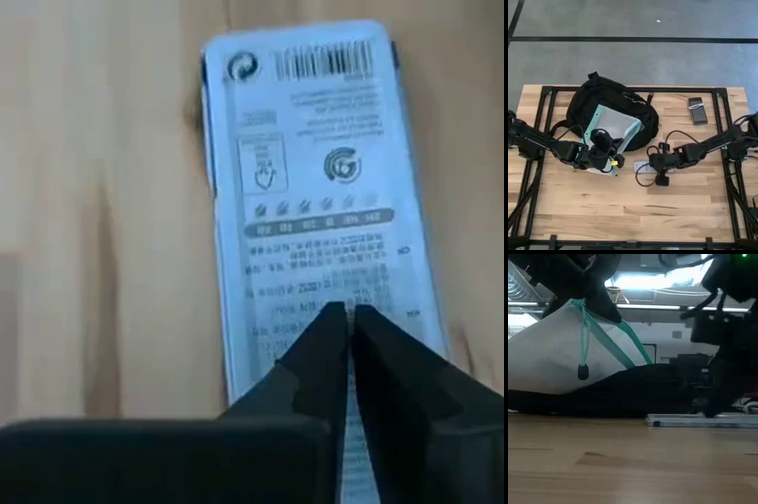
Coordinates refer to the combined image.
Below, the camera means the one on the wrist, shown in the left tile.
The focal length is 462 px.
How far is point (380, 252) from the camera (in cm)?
10.8
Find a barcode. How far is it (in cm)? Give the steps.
Pixel: (325, 61)
Opposite edges: (275, 64), (369, 57)
Span in pixels = √((369 - 275)² + (64 - 57)²) = 94 px
Actual span ≈ 2.4 cm
Depth = focal length · actual span / span in pixels = 462 · 2.4 / 94 = 11.8 cm
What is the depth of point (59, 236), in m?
0.119
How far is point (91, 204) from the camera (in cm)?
12.1
